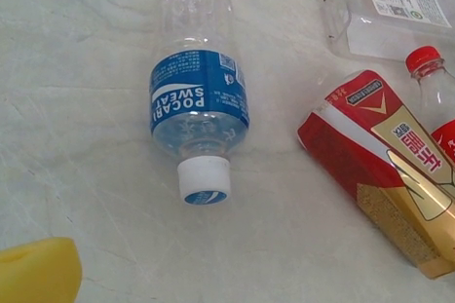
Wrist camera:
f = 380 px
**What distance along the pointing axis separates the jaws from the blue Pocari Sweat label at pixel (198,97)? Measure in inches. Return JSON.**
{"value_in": 5.4}

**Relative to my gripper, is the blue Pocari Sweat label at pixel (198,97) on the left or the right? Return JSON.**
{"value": "left"}

